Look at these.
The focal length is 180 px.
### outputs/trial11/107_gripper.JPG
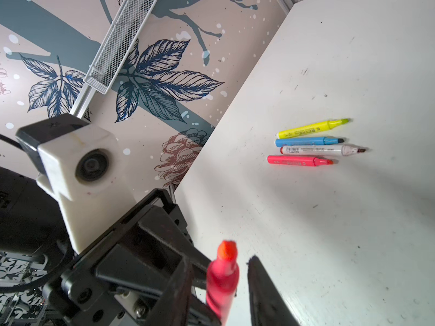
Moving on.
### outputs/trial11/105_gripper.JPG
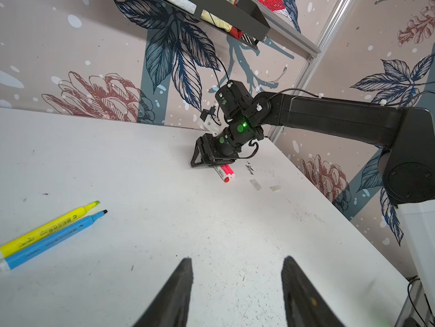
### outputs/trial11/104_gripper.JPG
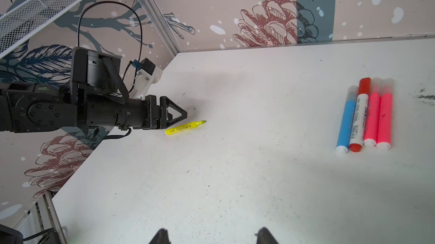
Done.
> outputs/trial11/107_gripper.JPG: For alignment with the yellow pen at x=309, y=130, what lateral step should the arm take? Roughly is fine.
About 0.16 meters to the right.
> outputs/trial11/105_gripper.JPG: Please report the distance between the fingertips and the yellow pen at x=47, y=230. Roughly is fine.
I estimate 0.32 meters.
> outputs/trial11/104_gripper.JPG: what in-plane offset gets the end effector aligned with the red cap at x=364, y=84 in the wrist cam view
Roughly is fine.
Go 0.28 meters to the right and 0.02 meters up.
